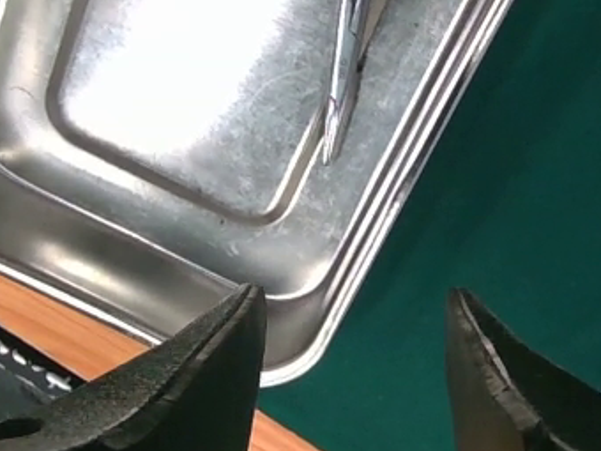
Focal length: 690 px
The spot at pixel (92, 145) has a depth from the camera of 259 mm.
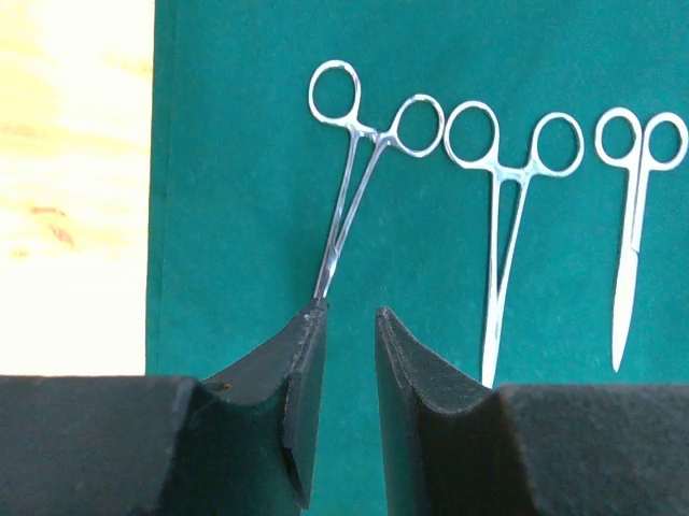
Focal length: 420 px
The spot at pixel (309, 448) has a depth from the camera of 109 mm.
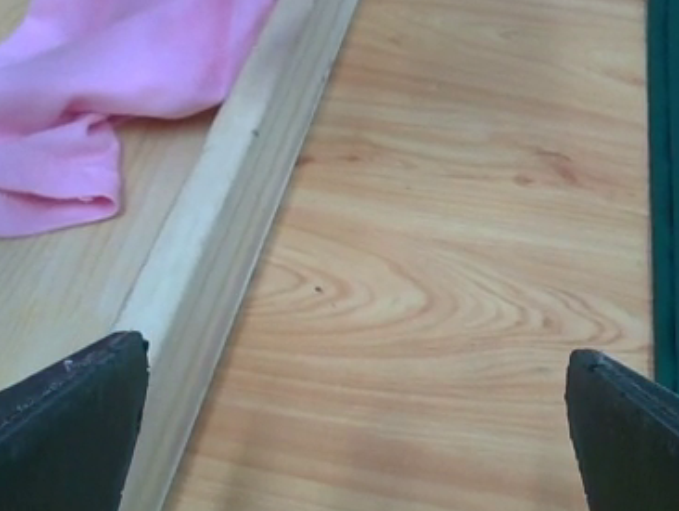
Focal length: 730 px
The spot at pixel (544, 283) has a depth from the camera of 278 mm.
